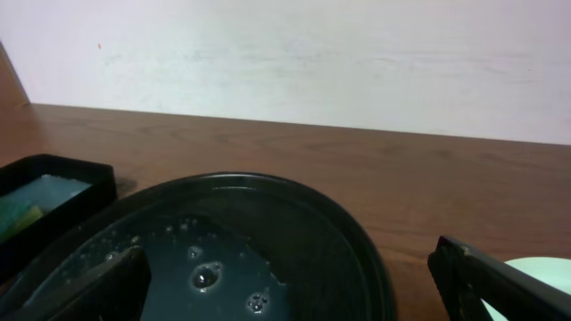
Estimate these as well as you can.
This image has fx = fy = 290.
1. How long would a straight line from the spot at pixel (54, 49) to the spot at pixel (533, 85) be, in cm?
104.1 centimeters
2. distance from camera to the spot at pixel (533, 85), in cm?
49.2 centimeters
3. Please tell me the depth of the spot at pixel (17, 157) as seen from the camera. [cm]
54.4 centimeters
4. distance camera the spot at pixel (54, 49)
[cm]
72.0 centimeters
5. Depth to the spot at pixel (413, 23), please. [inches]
19.5 inches
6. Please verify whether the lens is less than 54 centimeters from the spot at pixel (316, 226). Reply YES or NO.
YES
